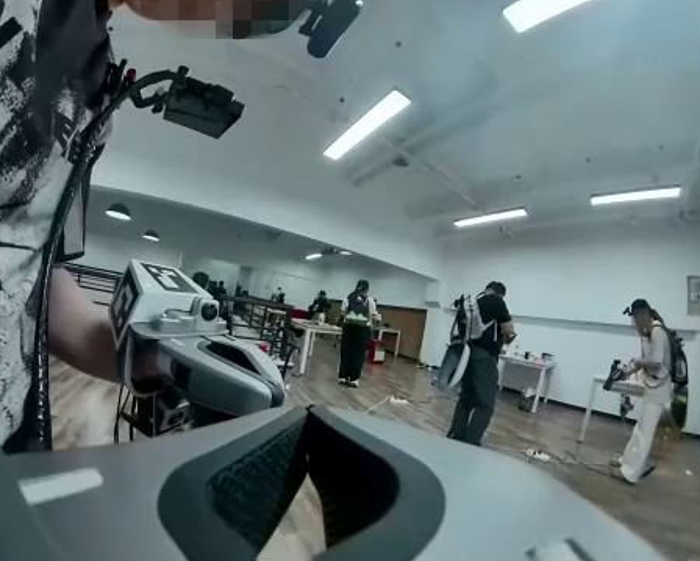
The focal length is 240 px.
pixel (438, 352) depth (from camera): 5.80m.
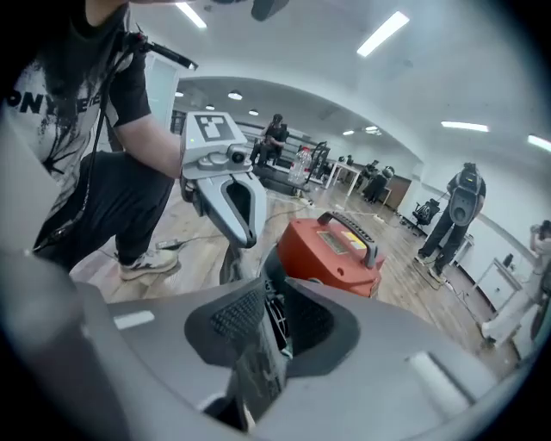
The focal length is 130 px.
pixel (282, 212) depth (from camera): 1.62m.
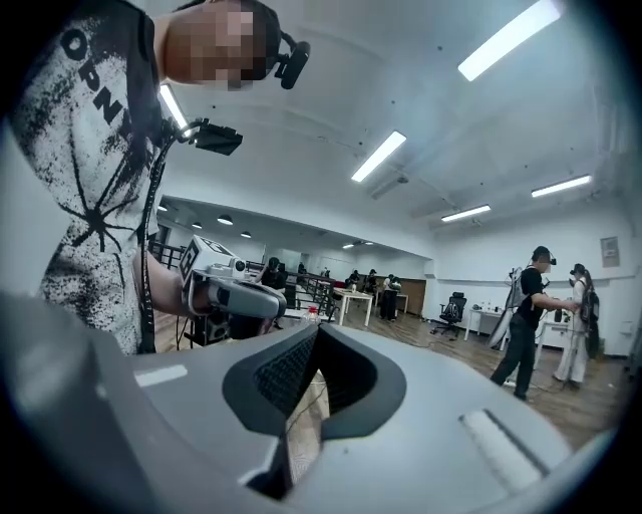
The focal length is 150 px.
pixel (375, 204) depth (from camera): 4.46m.
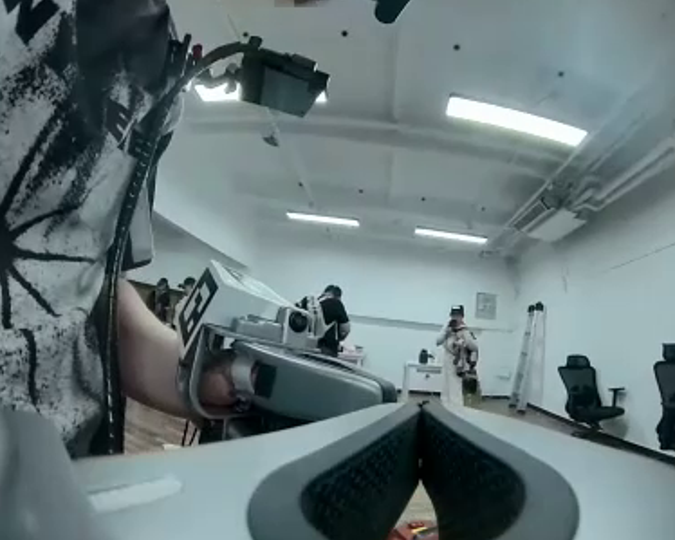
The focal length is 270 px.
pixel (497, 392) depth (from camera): 4.80m.
